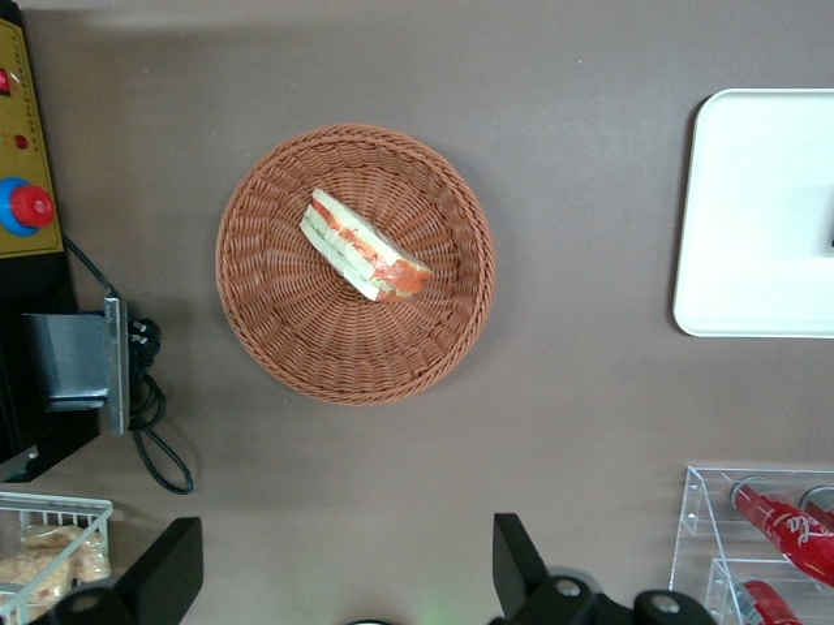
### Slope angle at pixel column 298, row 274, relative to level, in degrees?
8°

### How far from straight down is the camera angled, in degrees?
11°

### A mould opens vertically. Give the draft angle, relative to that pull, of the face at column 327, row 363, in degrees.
48°

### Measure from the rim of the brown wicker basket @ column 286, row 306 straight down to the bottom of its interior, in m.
0.049 m

